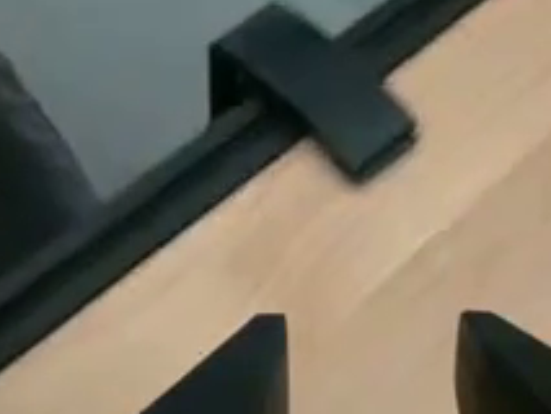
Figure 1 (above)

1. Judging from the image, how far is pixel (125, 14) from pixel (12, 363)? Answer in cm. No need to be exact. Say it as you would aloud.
seventy-three centimetres
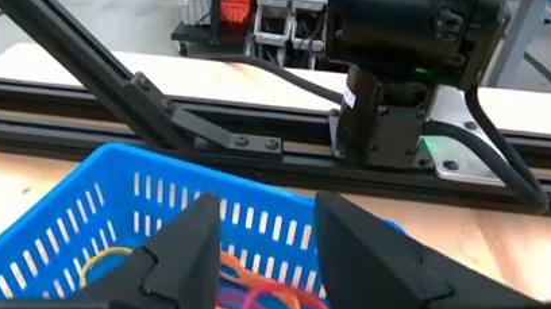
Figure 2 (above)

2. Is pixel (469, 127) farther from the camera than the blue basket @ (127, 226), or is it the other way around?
pixel (469, 127)
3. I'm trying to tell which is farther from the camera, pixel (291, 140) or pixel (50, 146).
pixel (291, 140)
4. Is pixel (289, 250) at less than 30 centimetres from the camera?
yes
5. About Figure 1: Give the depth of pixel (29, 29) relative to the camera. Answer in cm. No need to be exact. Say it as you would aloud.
eighty-seven centimetres
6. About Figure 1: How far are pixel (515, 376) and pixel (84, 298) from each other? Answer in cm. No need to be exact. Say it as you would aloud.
fourteen centimetres
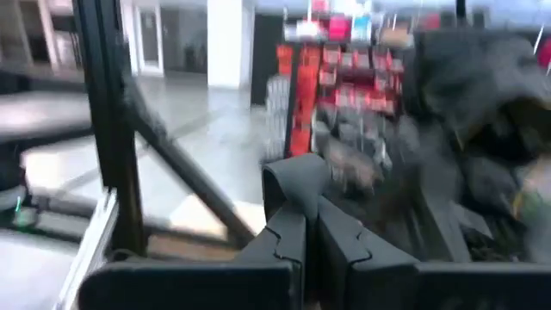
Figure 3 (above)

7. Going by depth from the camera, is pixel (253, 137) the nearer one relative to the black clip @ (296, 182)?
no
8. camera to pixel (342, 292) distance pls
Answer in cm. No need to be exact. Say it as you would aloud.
six centimetres
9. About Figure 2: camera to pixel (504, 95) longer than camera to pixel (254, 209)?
yes
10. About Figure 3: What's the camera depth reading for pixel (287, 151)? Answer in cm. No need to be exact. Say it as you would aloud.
two hundred thirty-eight centimetres
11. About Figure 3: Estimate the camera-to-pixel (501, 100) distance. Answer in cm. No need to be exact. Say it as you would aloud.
sixteen centimetres
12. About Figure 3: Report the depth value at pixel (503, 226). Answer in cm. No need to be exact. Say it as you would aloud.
seventeen centimetres
